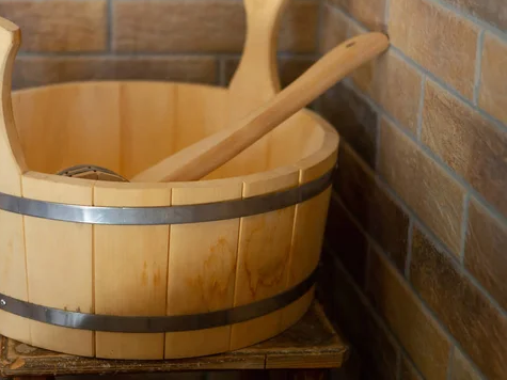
depth order the light wood bucket at column 135, row 230 vs the beige brick at column 24, row 13 - farther:
the beige brick
estimated depth of the wooden ladle at column 268, row 113:
4.3 ft
the beige brick at column 24, row 13 ↔ the wooden ladle at column 268, row 113 distance:
1.2 ft
viewer distance to the spot at column 32, row 253:
4.0 ft
the spot at column 59, row 232 depth from viewpoint:
3.9 ft
